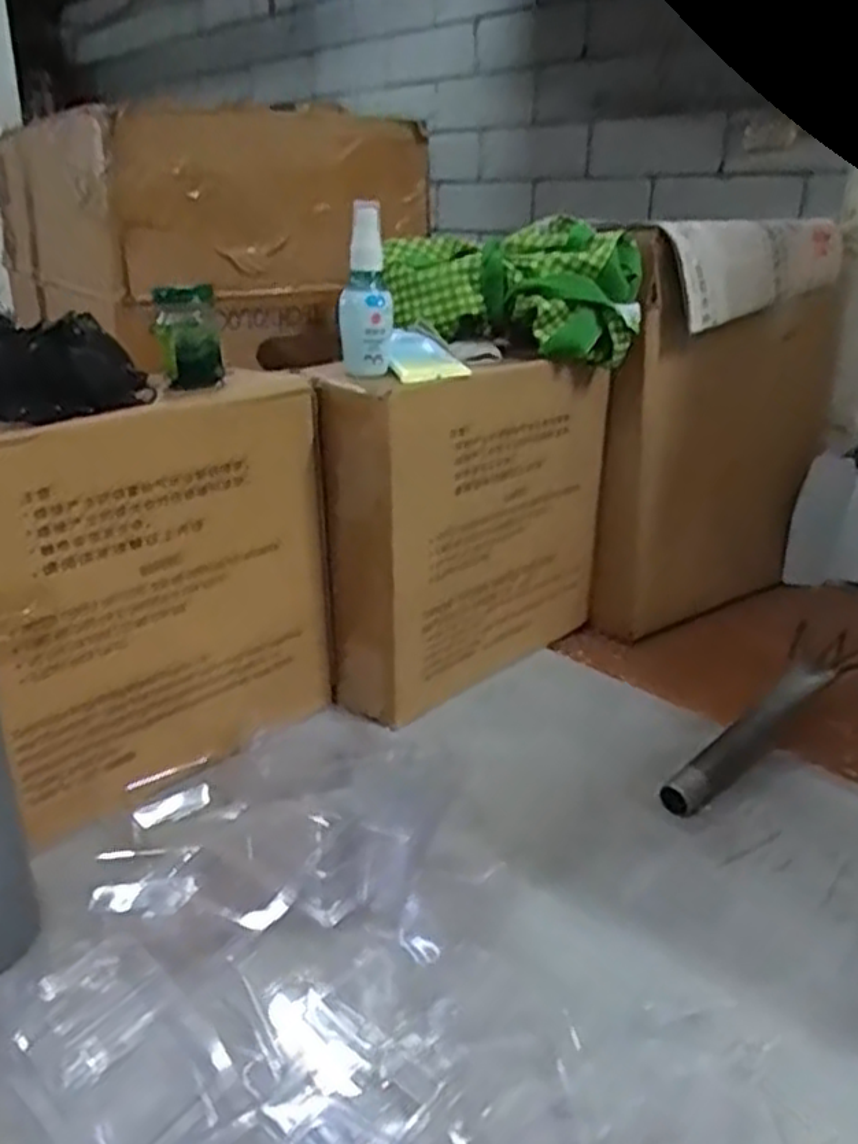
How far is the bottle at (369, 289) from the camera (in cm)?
64.4
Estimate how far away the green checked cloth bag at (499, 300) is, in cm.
75.2
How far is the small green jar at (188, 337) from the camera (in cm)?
61.6
